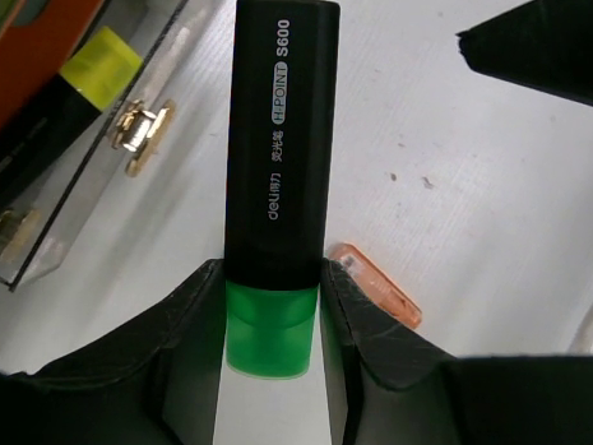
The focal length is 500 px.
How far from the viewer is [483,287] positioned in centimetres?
39.0

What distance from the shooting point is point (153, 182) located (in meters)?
0.337

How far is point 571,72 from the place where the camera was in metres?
0.148

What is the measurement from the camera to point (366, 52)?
1.195 ft

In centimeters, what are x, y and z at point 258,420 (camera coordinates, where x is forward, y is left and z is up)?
(35.9, 2.8, -14.2)

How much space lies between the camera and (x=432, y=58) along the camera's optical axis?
0.375 metres

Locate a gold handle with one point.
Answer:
(139, 137)

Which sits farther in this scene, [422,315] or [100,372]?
[422,315]

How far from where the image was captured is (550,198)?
15.72 inches

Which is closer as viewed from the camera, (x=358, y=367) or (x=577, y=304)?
(x=358, y=367)

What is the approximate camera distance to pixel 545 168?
0.397 meters

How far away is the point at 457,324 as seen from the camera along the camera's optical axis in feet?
1.269

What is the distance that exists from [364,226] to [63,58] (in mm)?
224

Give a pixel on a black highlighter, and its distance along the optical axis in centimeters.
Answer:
(277, 144), 11.9 centimeters

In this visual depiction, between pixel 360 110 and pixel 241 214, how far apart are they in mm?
259

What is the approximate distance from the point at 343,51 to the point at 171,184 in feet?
0.511

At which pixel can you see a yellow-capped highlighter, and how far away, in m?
(45, 139), 0.231 m

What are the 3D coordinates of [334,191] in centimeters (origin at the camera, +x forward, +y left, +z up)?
(36.3, -2.8, 2.2)

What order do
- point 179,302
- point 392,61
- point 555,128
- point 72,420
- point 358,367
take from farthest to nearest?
point 555,128, point 392,61, point 179,302, point 358,367, point 72,420

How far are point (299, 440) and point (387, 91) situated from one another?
26.5 cm
